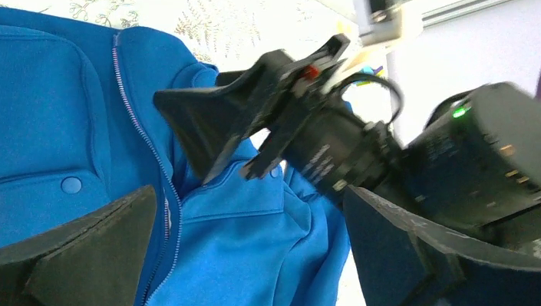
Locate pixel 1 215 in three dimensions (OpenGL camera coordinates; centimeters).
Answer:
(-19.8, -4.6, -23.1)

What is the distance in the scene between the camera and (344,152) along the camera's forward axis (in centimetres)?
20.5

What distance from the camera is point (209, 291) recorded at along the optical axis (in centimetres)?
36.8

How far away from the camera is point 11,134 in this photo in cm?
24.1

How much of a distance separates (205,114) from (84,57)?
15.0cm

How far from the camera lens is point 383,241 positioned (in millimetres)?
106

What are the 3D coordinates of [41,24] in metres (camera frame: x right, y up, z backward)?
(-0.194, 0.109, -0.268)

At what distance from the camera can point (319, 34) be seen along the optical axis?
633mm

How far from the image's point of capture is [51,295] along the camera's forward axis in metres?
0.070

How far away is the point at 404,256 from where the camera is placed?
0.092 metres

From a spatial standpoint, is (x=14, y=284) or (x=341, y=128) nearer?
(x=14, y=284)

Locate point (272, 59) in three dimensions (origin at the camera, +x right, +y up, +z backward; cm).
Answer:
(0.1, 4.7, -16.5)

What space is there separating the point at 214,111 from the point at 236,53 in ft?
0.881

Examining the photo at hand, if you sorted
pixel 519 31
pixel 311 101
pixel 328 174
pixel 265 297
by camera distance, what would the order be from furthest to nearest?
1. pixel 519 31
2. pixel 265 297
3. pixel 328 174
4. pixel 311 101

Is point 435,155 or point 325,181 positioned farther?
point 325,181

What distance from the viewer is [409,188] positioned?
18.8 centimetres

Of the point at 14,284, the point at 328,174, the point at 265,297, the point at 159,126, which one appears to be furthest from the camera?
the point at 265,297

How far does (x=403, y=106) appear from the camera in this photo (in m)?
0.891

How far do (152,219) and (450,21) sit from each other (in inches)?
35.36

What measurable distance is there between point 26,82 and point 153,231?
0.562 ft

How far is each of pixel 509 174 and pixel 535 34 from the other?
780 millimetres

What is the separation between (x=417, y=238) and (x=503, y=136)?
8.7cm

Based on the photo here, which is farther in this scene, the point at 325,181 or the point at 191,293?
the point at 191,293
